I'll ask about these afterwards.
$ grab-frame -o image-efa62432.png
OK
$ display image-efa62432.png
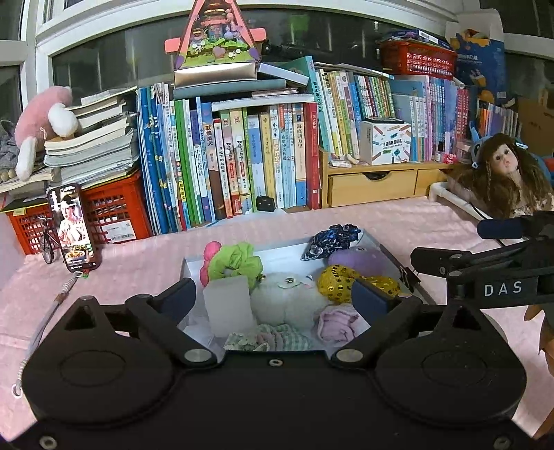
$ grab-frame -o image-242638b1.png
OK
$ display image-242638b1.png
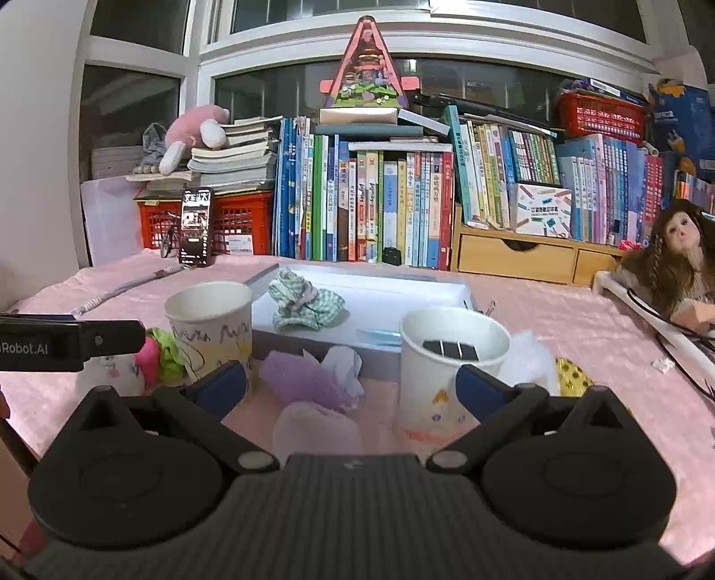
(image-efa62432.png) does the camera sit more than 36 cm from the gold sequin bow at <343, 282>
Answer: no
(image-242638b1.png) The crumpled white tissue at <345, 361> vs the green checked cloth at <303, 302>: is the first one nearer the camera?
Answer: yes
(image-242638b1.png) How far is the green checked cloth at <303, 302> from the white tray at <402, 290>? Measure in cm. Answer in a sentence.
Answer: The white tray at <402, 290> lies at a distance from the green checked cloth at <303, 302> of about 17.4 cm.
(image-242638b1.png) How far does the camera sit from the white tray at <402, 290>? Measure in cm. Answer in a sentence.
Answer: The distance from the camera to the white tray at <402, 290> is 48.9 cm.
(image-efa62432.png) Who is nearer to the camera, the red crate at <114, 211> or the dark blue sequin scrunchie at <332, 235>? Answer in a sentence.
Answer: Of the red crate at <114, 211> and the dark blue sequin scrunchie at <332, 235>, the lower depth value goes to the dark blue sequin scrunchie.
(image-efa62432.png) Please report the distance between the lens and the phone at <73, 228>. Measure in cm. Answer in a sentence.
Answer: The phone at <73, 228> appears at a camera distance of 36.3 cm.
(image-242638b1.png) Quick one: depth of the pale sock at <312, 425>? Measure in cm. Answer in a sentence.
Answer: The pale sock at <312, 425> has a depth from the camera of 17.9 cm.
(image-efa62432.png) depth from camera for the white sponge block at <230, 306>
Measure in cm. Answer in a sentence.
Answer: The estimated depth of the white sponge block at <230, 306> from the camera is 24.4 cm.
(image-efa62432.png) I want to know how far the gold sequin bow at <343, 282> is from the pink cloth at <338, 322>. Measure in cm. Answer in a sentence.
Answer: The actual distance between the gold sequin bow at <343, 282> and the pink cloth at <338, 322> is close to 4.8 cm.
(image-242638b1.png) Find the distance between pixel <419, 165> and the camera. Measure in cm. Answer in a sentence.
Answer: The distance between the lens and pixel <419, 165> is 60.8 cm.
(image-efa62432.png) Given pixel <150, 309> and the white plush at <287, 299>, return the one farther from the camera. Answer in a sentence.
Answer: From the camera's viewpoint, the farther of pixel <150, 309> and the white plush at <287, 299> is the white plush at <287, 299>.
